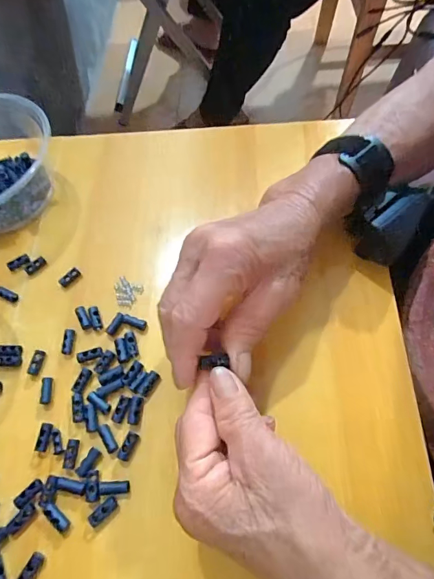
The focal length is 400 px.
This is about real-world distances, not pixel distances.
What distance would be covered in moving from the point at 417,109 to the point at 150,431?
12.10 inches

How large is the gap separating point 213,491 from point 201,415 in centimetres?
4.0

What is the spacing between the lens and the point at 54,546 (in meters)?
0.250

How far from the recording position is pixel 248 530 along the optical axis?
18.3 centimetres

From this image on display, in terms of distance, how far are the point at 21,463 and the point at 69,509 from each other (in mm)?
46

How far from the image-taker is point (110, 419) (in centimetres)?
27.7

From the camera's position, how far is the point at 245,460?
197 millimetres

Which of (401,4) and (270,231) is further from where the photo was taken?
(401,4)

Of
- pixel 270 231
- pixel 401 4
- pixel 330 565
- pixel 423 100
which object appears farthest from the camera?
pixel 401 4

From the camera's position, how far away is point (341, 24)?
3.713ft

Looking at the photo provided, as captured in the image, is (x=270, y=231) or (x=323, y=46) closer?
(x=270, y=231)

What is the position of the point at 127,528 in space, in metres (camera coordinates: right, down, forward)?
(-0.055, 0.147, 0.251)

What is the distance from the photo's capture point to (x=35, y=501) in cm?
25.8

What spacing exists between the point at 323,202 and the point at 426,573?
0.208 m

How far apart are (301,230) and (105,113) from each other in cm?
130.1

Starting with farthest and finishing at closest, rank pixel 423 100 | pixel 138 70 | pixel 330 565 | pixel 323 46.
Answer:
pixel 323 46
pixel 138 70
pixel 423 100
pixel 330 565

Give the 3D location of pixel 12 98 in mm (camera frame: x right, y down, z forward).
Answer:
(-534, -505, 1026)

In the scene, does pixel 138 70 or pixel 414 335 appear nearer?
pixel 414 335

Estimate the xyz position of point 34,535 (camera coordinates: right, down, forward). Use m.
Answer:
(-0.113, 0.151, 0.253)

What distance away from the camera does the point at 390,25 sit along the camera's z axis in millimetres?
815

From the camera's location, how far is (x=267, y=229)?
0.235 metres

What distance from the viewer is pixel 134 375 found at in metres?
0.286

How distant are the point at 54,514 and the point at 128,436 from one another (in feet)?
0.200
